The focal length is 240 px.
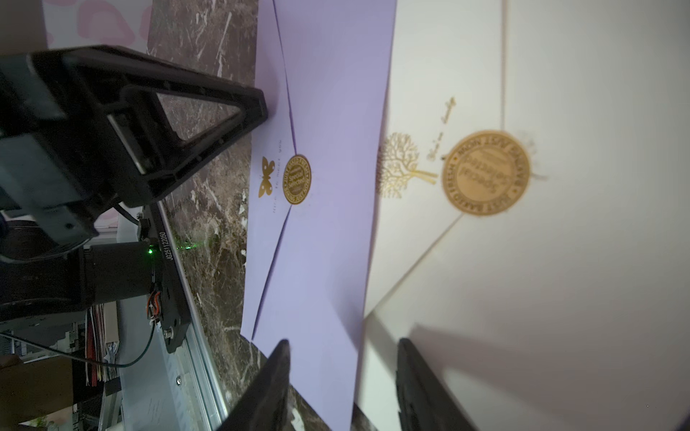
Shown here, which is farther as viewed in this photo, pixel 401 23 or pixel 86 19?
pixel 86 19

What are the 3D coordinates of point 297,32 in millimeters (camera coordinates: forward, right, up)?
(136, -25, 97)

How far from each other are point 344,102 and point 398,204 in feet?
0.177

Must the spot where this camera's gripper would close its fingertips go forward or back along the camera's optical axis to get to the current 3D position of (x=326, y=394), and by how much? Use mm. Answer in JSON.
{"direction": "forward", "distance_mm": 32}

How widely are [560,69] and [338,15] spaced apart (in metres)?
0.096

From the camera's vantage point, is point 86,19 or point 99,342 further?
point 99,342

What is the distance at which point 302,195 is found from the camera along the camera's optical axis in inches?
5.38

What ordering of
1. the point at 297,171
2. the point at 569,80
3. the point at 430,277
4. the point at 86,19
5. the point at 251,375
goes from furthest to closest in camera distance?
the point at 86,19
the point at 251,375
the point at 297,171
the point at 430,277
the point at 569,80

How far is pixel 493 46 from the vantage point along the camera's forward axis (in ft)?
0.248

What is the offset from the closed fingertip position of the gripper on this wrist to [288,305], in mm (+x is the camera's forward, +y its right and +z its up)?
(52, -33, 0)

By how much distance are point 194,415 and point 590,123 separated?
1.178ft

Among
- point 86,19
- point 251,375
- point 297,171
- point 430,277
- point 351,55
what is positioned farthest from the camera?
point 86,19

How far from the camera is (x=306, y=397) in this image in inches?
5.41

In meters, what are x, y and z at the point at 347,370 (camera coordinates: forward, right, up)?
(0.117, 0.003, -0.070)

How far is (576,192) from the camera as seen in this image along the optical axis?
0.210ft

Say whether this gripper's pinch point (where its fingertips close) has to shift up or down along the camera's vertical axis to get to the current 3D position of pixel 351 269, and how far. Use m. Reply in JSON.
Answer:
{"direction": "up", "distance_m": 0.027}

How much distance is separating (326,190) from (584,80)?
96mm

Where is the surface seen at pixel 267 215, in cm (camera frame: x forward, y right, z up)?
(16.0, -4.9, 0.0)

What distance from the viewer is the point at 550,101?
67 millimetres

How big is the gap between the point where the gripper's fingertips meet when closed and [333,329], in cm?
2.8

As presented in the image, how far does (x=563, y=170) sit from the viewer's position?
6.6 centimetres

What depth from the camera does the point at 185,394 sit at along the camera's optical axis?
26.2cm

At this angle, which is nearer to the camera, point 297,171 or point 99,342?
point 297,171

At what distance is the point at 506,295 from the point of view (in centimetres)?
7.5

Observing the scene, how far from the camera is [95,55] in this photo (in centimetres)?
9.2

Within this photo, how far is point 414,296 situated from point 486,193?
0.044 m

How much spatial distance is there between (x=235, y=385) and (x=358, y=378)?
5.43 inches
